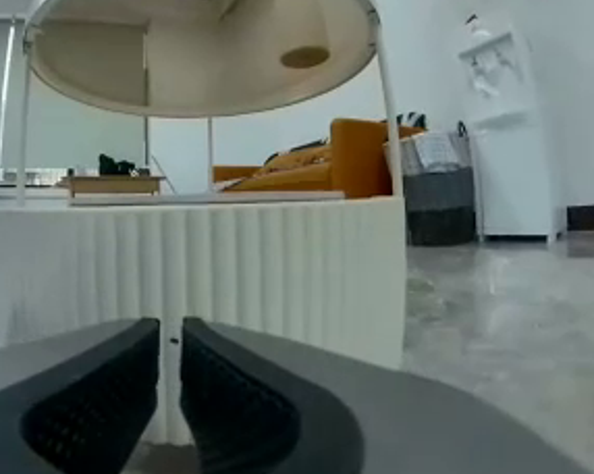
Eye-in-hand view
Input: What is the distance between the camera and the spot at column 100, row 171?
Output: around 2702 millimetres
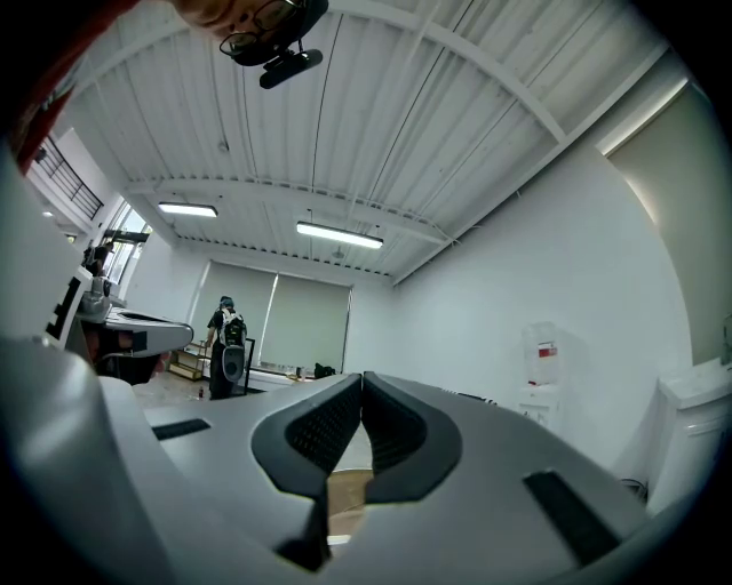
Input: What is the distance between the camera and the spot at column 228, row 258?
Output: around 3171 millimetres
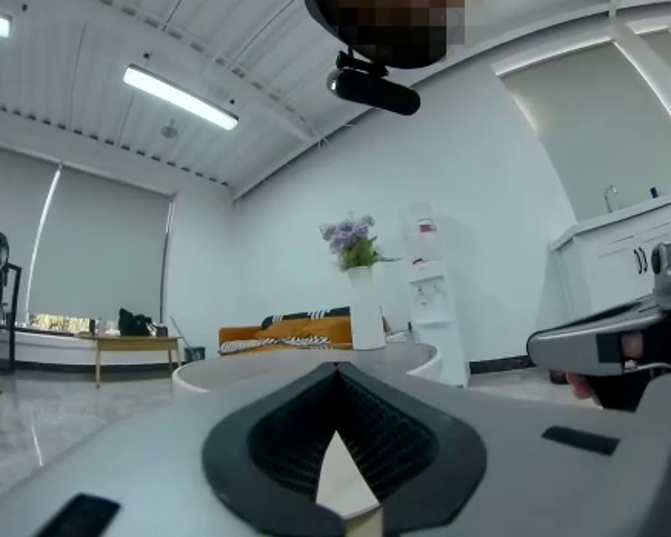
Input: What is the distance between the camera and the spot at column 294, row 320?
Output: around 2350 millimetres
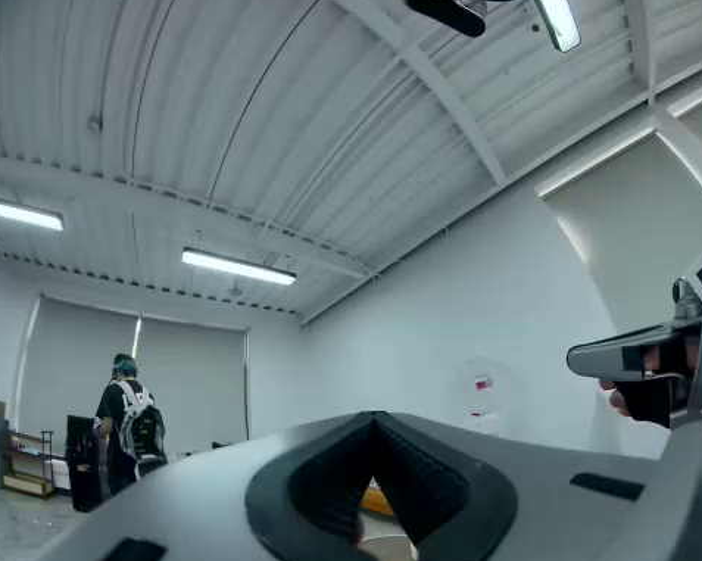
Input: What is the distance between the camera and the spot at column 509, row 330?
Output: around 1547 millimetres
